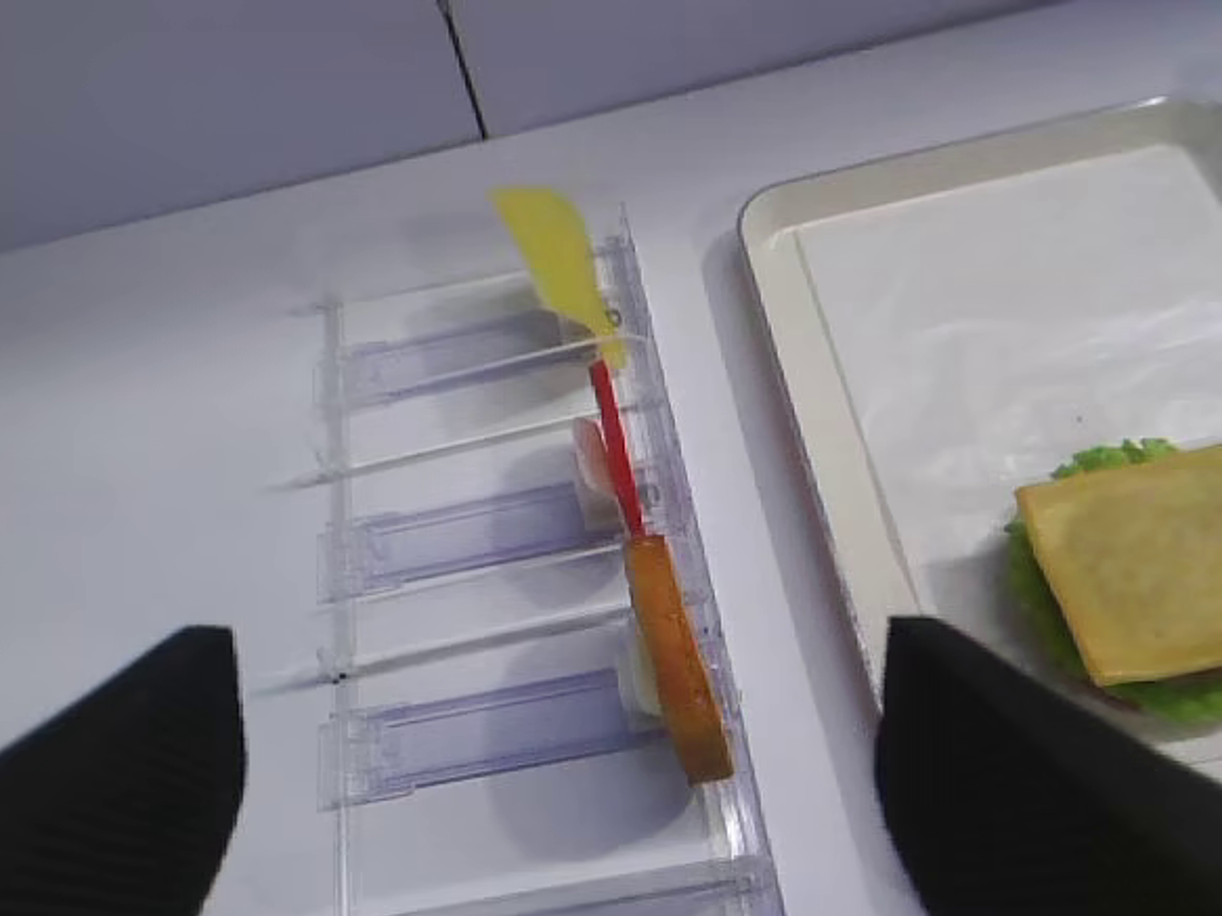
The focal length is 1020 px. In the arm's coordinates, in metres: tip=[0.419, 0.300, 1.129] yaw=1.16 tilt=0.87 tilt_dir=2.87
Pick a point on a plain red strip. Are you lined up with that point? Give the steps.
Plain red strip: at (615, 434)
Spot straight below the gripper: (683, 911)
Error right in the image ~ -0.015 m
Error up in the image ~ 0.185 m
Image right, in the arm's axes = (cos(yaw), sin(yaw)) = (cos(1.16), sin(1.16)) = (0.399, 0.917)
Image up, in the arm's axes = (-sin(yaw), cos(yaw)) = (-0.917, 0.399)
Move = error right * image right + error up * image up = -0.015 * (0.399, 0.917) + 0.185 * (-0.917, 0.399) = (-0.176, 0.060) m
New position = tip + move = (0.419, 0.300) + (-0.176, 0.060) = (0.243, 0.360) m
Length of the move = sqrt((-0.176)**2 + 0.060**2) = 0.186 m
Lined up (within 0.02 m)? 0.186 >= 0.02, so no
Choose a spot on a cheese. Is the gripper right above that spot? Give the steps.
Cheese: at (1126, 539)
Spot straight below the gripper: (683, 911)
Error right in the image ~ 0.179 m
Error up in the image ~ 0.124 m
Image right, in the arm's axes = (cos(yaw), sin(yaw)) = (cos(1.16), sin(1.16)) = (0.399, 0.917)
Image up, in the arm's axes = (-sin(yaw), cos(yaw)) = (-0.917, 0.399)
Move = error right * image right + error up * image up = 0.179 * (0.399, 0.917) + 0.124 * (-0.917, 0.399) = (-0.042, 0.214) m
New position = tip + move = (0.419, 0.300) + (-0.042, 0.214) = (0.377, 0.514) m
Length of the move = sqrt((-0.042)**2 + 0.214**2) = 0.218 m
Lined up (within 0.02 m)? 0.218 >= 0.02, so no
